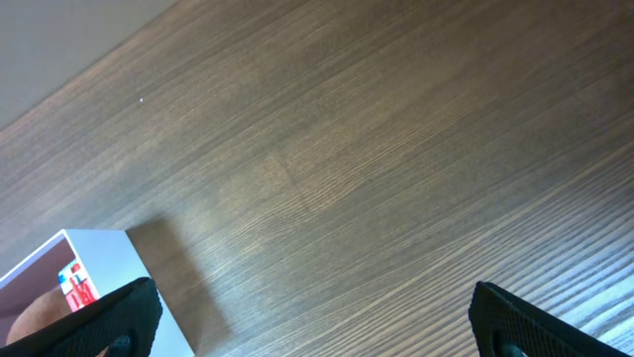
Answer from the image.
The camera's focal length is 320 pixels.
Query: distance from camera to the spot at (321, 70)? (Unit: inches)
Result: 16.8 inches
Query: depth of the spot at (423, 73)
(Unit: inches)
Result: 15.8 inches
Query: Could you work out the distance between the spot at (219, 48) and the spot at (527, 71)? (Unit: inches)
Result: 15.9 inches
